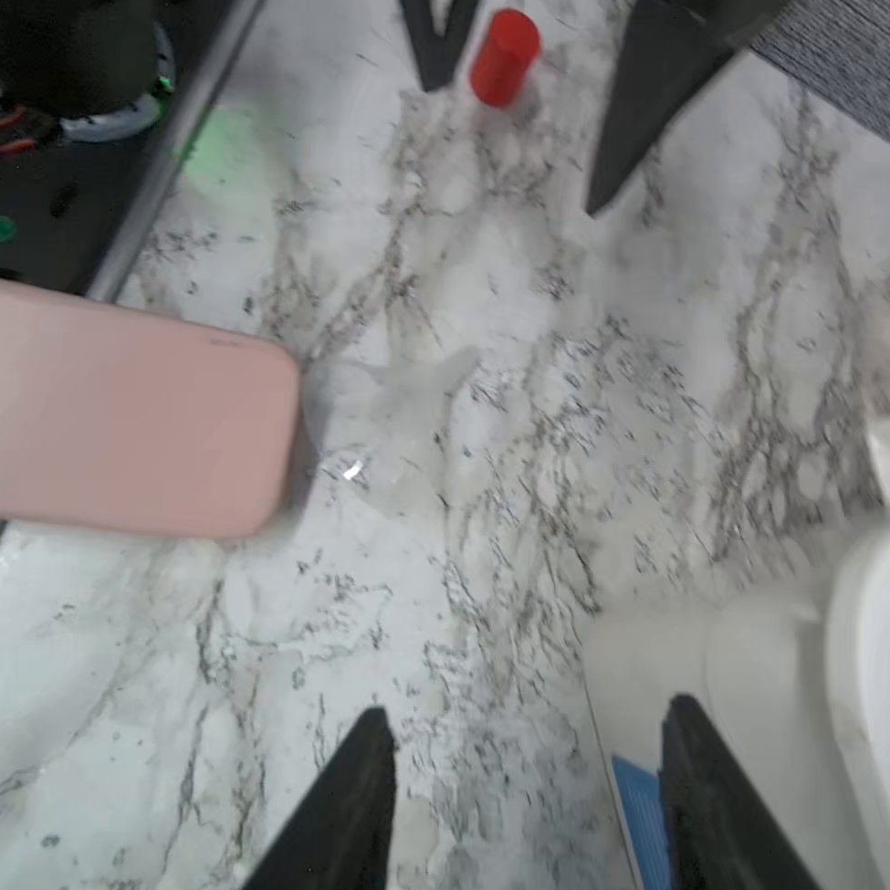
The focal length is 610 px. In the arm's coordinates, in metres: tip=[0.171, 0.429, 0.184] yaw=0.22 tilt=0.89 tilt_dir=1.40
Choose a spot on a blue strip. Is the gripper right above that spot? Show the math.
Blue strip: pixel (643, 852)
Spot straight below the gripper: (332, 666)
Gap right in the picture ≈ 0.120 m
Gap up in the picture ≈ -0.066 m
Picture right, in the arm's axes = (cos(yaw), sin(yaw)) = (cos(0.22), sin(0.22)) = (0.976, 0.218)
Picture up, in the arm's axes = (-sin(yaw), cos(yaw)) = (-0.218, 0.976)
Move = gap right × picture right + gap up × picture up = 0.120 × (0.976, 0.218) + (-0.066) × (-0.218, 0.976) = (0.132, -0.038) m
Target = tip + move = (0.171, 0.429) + (0.132, -0.038) = (0.303, 0.391) m
Length of the move = √(0.132² + (-0.038)²) = 0.137 m
Lined up (within 0.02 m)? 0.137 ≥ 0.02, so no
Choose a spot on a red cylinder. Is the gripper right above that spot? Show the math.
Red cylinder: pixel (503, 55)
Spot straight below the gripper: (332, 666)
Gap right in the picture ≈ 0.053 m
Gap up in the picture ≈ 0.270 m
Picture right, in the arm's axes = (cos(yaw), sin(yaw)) = (cos(0.22), sin(0.22)) = (0.976, 0.218)
Picture up, in the arm's axes = (-sin(yaw), cos(yaw)) = (-0.218, 0.976)
Move = gap right × picture right + gap up × picture up = 0.053 × (0.976, 0.218) + 0.270 × (-0.218, 0.976) = (-0.007, 0.275) m
Target = tip + move = (0.171, 0.429) + (-0.007, 0.275) = (0.164, 0.704) m
Length of the move = √((-0.007)² + 0.275²) = 0.275 m
Lined up (within 0.02 m)? 0.275 ≥ 0.02, so no
